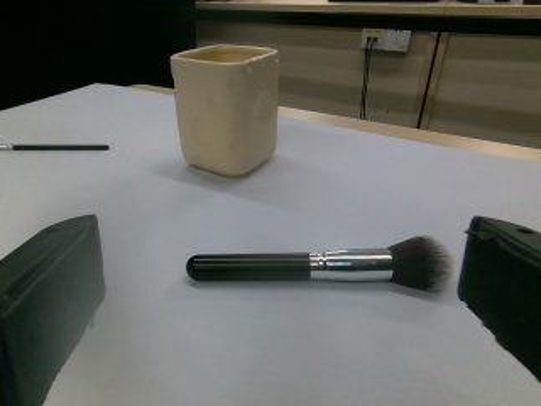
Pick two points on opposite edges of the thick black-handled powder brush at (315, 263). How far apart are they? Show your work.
Real span ≈ 16.0 cm
Opposite edges: (186, 263), (450, 263)
Span in pixels = 450 − 186 = 264 px
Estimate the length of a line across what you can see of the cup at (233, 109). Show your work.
Real span ≈ 9.5 cm
Opposite edges: (176, 109), (276, 109)
Span in pixels = 276 − 176 = 100 px
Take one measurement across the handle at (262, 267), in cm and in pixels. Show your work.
Real span ≈ 7.7 cm
Opposite edges: (186, 267), (308, 267)
Span in pixels = 308 − 186 = 122 px
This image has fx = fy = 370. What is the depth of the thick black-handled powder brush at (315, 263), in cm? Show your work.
Distance = focal length × real span / span in pixels = 370 × 16.0 / 264 = 22.4 cm
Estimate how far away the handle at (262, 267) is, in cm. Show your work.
Distance = focal length × real span / span in pixels = 370 × 7.7 / 122 = 23.4 cm
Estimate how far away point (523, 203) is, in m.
0.307
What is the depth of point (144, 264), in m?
0.256
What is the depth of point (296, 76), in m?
1.577
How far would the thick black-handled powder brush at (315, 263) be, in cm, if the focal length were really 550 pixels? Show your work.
Distance = focal length × real span / span in pixels = 550 × 16.0 / 264 = 33.3 cm
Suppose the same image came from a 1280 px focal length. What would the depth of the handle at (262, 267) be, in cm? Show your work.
Distance = focal length × real span / span in pixels = 1280 × 7.7 / 122 = 80.8 cm
